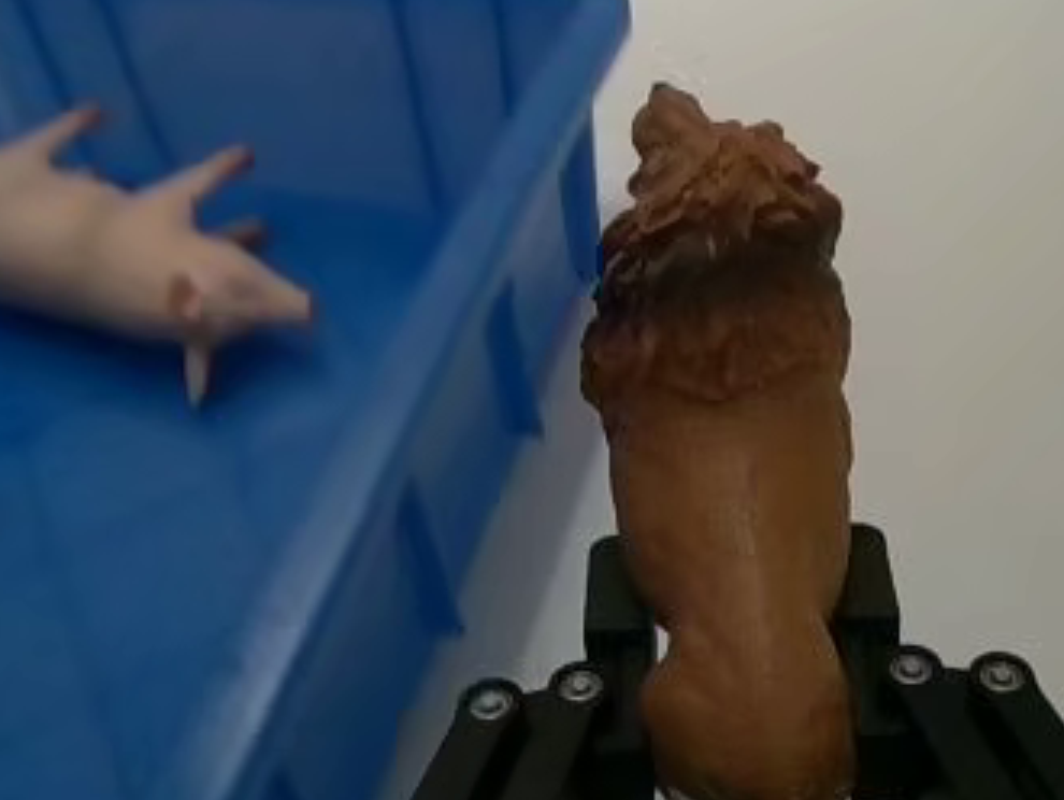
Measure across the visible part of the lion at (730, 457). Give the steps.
Physical size ~ 3.0 cm
Endpoints: (609, 460), (851, 455)
Size in the image = sqrt((851 - 609)**2 + (460 - 455)**2) = 242 px
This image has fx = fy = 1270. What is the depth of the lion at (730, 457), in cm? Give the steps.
Depth = focal length * physical size / size in the image = 1270 * 3.0 / 242 = 15.7 cm
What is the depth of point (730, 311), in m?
0.154
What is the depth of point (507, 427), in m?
0.254
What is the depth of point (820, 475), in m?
0.154
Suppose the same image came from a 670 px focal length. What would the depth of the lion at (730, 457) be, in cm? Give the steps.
Depth = focal length * physical size / size in the image = 670 * 3.0 / 242 = 8.3 cm
